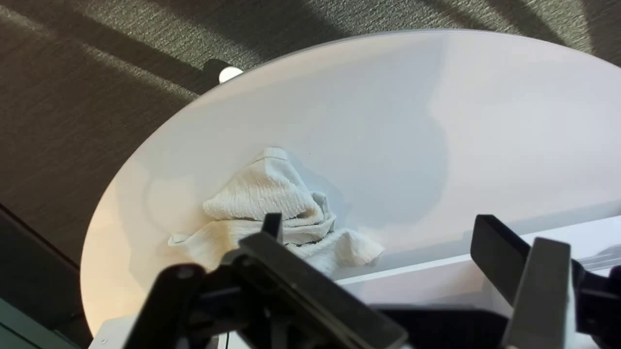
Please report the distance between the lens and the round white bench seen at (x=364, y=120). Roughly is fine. 39cm
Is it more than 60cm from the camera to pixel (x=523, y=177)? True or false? false
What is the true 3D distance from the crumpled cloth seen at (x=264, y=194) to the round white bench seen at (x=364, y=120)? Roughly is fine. 14cm
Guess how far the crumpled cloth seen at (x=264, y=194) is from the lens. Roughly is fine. 40cm
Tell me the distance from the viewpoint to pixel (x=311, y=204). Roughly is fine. 40cm
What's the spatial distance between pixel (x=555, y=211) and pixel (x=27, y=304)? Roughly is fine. 210cm
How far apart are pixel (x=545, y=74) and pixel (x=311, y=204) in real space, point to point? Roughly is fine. 28cm
